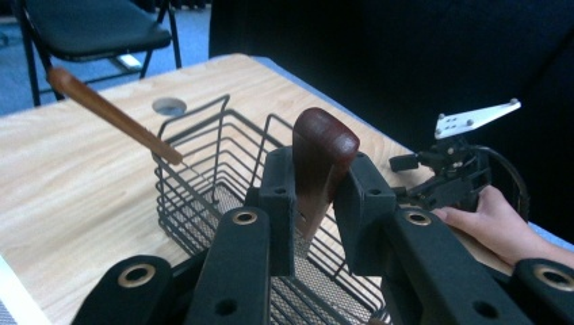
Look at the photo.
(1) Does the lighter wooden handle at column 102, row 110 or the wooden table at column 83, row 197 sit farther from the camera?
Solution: wooden table
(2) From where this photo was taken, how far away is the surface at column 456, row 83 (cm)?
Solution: 106.3
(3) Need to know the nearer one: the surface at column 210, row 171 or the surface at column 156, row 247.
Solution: surface at column 156, row 247
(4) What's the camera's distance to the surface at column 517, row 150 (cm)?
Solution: 100.9
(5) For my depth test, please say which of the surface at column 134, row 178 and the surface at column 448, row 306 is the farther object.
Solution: surface at column 134, row 178
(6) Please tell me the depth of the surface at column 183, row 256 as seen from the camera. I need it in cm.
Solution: 28.7
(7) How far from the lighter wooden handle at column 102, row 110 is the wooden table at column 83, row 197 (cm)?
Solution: 20.1
